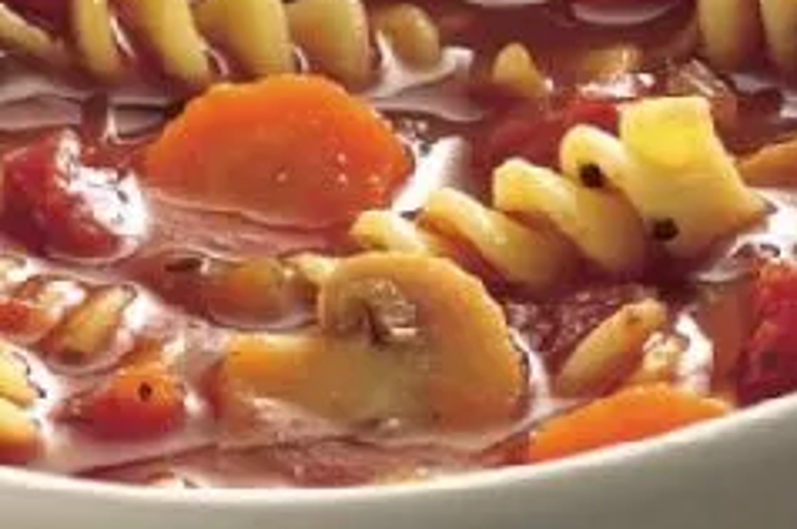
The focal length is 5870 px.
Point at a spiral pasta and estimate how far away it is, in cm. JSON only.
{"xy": [212, 25], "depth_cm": 51.8}
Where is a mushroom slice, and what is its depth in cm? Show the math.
Location: (386, 353)
Edges: (222, 366), (517, 343)
Apparent span = sqrt((517 - 222)^2 + (366 - 343)^2) = 296 px
Actual span ≈ 2.3 cm
Distance from the camera = focal length * actual span / apparent span = 5870 * 2.3 / 296 = 45.6 cm
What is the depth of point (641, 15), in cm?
51.6
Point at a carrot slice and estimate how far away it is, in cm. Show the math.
Location: (279, 152)
Edges: (145, 152), (406, 155)
Apparent span = sqrt((406 - 145)^2 + (155 - 152)^2) = 261 px
Actual span ≈ 2.2 cm
Distance from the camera = focal length * actual span / apparent span = 5870 * 2.2 / 261 = 49.5 cm
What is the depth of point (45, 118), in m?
0.509
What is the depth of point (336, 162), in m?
0.492
